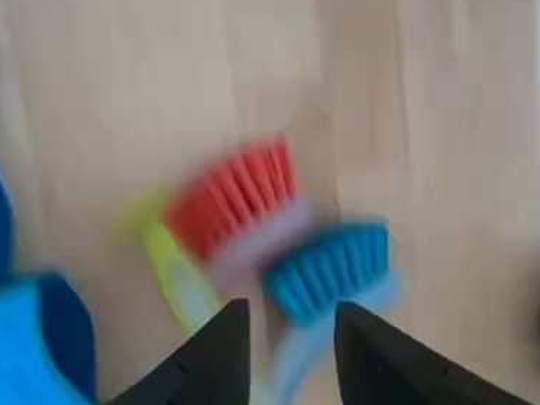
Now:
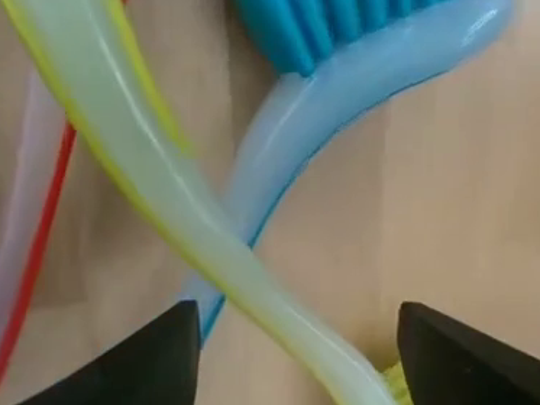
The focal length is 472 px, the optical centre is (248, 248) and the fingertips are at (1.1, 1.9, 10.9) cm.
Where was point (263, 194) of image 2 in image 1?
[293, 382]
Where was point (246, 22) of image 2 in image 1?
[278, 298]
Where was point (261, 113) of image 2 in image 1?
[283, 338]
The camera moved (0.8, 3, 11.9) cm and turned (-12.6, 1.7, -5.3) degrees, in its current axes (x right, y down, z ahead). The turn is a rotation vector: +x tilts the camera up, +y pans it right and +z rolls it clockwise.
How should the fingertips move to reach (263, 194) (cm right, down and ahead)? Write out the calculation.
In image 1: (293, 382)
Lens distortion: small
With the camera's turn undone = (293, 382) rotated by (12.6, -1.7, 5.3) degrees = (270, 278)
Parallax in y = 278 − 194 = 84 px
Pixels from centre = 278 − 248 = 30 px
Depth = (focal length × move down − pixels from centre × move ahead) ÷ parallax = (472 × 3 − 30 × 11.9) ÷ 84 = (1416 − 357) ÷ 84 = 1059 ÷ 84 = 12.6 cm
Right of the camera = (x − centre x) × depth ÷ focal length = (263 − 248) × 12.6 ÷ 472 = 0.4 cm
Down from the camera = (y − centre y) × depth ÷ focal length = (194 − 248) × 12.6 ÷ 472 = -1.4 cm
Offset = (right, down, depth) − fingertips = (0.4, -1.4, 12.6) − (1.1, 1.9, 10.9) = (-0.7, -3.3, 1.7) cm
Is that point where the fingertips would close? no
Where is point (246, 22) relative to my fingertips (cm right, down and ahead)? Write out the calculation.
In image 1: (278, 298)
Lens distortion: small
With the camera's turn undone = (278, 298) rotated by (12.6, -1.7, 5.3) degrees = (264, 196)
Parallax in y = 196 − 22 = 174 px
Pixels from centre = 196 − 248 = -52 px
Depth = (focal length × move down − pixels from centre × move ahead) ÷ parallax = (472 × 3 − (-52) × 11.9) ÷ 174 = (1416 − (-618.8)) ÷ 174 = 2034.8 ÷ 174 = 11.7 cm
Right of the camera = (x − centre x) × depth ÷ focal length = (246 − 248) × 11.7 ÷ 472 = 0.0 cm
Down from the camera = (y − centre y) × depth ÷ focal length = (22 − 248) × 11.7 ÷ 472 = -5.6 cm
Offset = (right, down, depth) − fingertips = (0.0, -5.6, 11.7) − (1.1, 1.9, 10.9) = (-1.1, -7.5, 0.8) cm
Is that point where the fingertips would close? no
